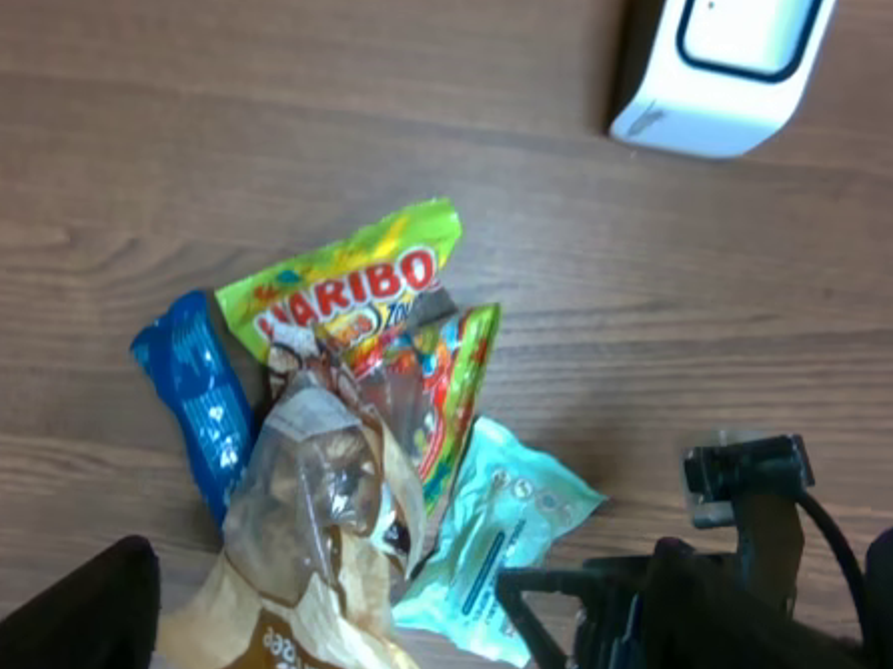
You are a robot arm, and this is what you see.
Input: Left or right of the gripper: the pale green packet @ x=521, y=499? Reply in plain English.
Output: It's right for the pale green packet @ x=521, y=499.
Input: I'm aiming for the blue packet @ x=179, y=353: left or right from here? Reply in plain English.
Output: Easy: left.
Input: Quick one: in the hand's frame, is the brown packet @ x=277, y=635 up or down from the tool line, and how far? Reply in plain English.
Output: The TCP, moving up or down in gripper coordinates to center on the brown packet @ x=277, y=635, needs to go 0.182 metres down.
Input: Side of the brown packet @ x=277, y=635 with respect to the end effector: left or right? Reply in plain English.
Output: Left.
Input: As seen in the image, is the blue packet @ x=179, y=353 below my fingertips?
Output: No.
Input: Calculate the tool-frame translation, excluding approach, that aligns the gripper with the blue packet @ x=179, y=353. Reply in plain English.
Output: The in-plane displacement from the gripper axis to the blue packet @ x=179, y=353 amounts to 0.111 metres to the left and 0.080 metres down.
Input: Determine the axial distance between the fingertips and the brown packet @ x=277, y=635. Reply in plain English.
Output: Approximately 0.141 metres.
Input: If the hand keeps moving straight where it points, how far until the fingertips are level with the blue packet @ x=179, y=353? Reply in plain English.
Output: That'd be 0.230 metres.
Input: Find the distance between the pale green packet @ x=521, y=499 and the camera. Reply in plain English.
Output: Roughly 0.368 metres.
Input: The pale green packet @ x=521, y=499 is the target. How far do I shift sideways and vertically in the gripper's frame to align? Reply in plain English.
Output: It's 0.073 metres to the right and 0.168 metres down in the gripper's frame.
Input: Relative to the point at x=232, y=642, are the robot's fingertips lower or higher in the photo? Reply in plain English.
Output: In the photo, the robot's fingertips appear higher than the point at x=232, y=642.
